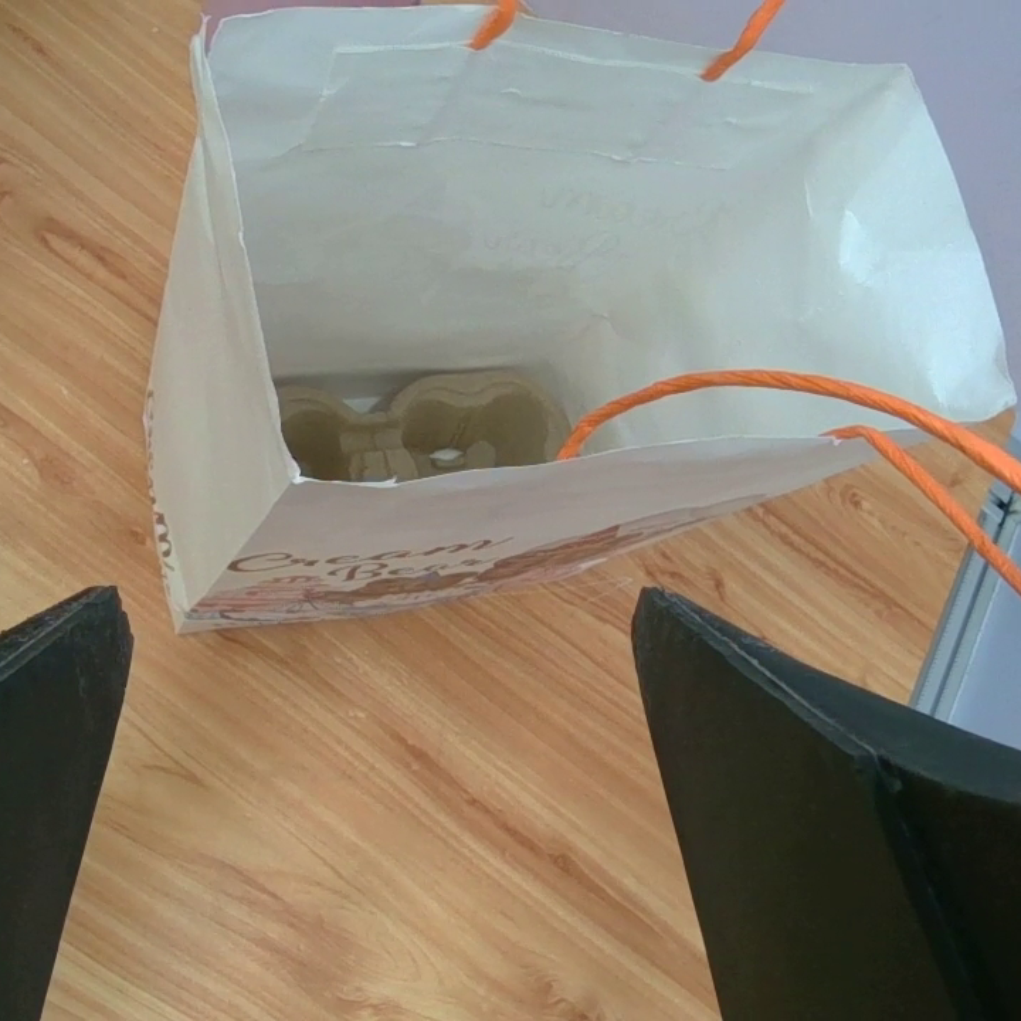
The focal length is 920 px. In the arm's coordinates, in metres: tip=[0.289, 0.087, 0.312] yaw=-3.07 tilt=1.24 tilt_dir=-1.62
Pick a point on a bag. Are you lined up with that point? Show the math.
Bag: pixel (558, 192)
Going straight down, the gripper lands at: (185, 750)
Gap right in the picture ≈ 0.093 m
Gap up in the picture ≈ 0.173 m
Picture right, in the arm's axes = (cos(yaw), sin(yaw)) = (cos(-3.07), sin(-3.07)) = (-0.997, -0.072)
Picture up, in the arm's axes = (-sin(yaw), cos(yaw)) = (0.072, -0.997)
Move = gap right × picture right + gap up × picture up = 0.093 × (-0.997, -0.072) + 0.173 × (0.072, -0.997) = (-0.080, -0.179) m
New position = tip + move = (0.289, 0.087) + (-0.080, -0.179) = (0.209, -0.092) m
Distance to move = √((-0.080)² + (-0.179)²) = 0.196 m
Lined up (within 0.02 m)? 0.196 ≥ 0.02, so no
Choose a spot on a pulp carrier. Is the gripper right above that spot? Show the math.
Pulp carrier: pixel (423, 421)
Going straight down, the gripper lands at: (185, 750)
Gap right in the picture ≈ 0.105 m
Gap up in the picture ≈ 0.162 m
Picture right, in the arm's axes = (cos(yaw), sin(yaw)) = (cos(-3.07), sin(-3.07)) = (-0.997, -0.072)
Picture up, in the arm's axes = (-sin(yaw), cos(yaw)) = (0.072, -0.997)
Move = gap right × picture right + gap up × picture up = 0.105 × (-0.997, -0.072) + 0.162 × (0.072, -0.997) = (-0.093, -0.169) m
New position = tip + move = (0.289, 0.087) + (-0.093, -0.169) = (0.196, -0.082) m
Distance to move = √((-0.093)² + (-0.169)²) = 0.193 m
Lined up (within 0.02 m)? 0.193 ≥ 0.02, so no
